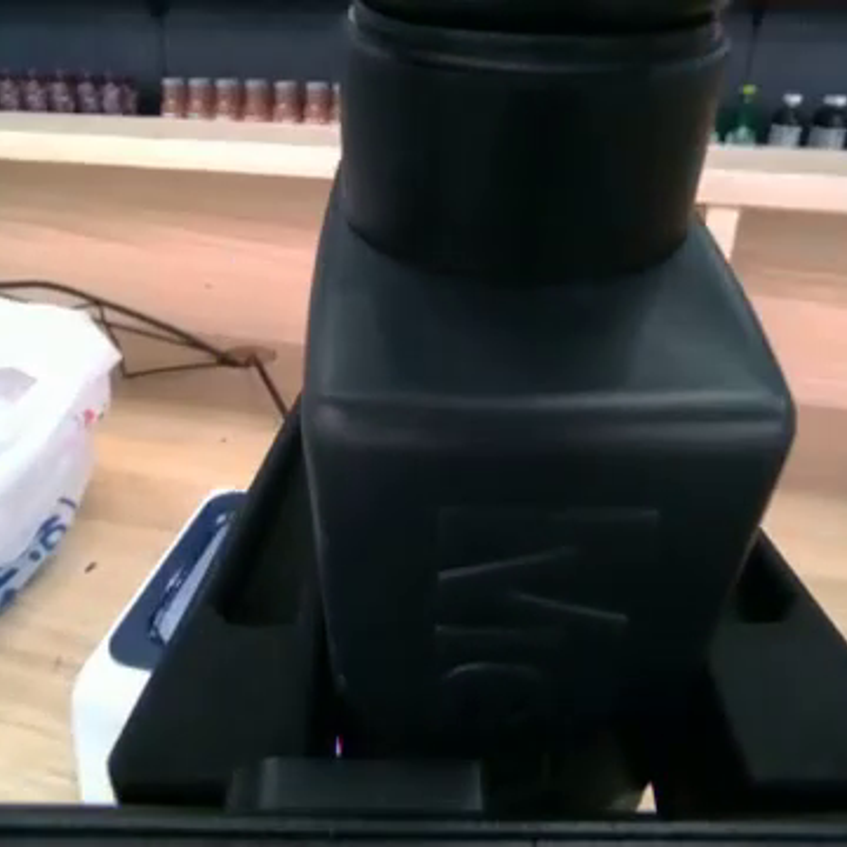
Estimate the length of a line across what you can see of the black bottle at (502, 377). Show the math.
True span ~ 3.6 cm
Endpoints: (307, 377), (782, 377)
Span in the image = 782 - 307 = 475 px
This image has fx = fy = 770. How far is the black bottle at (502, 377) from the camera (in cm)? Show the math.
Distance from the camera = focal length * true span / span in the image = 770 * 3.6 / 475 = 5.8 cm
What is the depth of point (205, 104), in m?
1.679
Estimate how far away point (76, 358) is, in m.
0.376
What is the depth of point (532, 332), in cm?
6.1
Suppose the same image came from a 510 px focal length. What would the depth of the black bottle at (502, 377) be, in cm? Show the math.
Distance from the camera = focal length * true span / span in the image = 510 * 3.6 / 475 = 3.9 cm
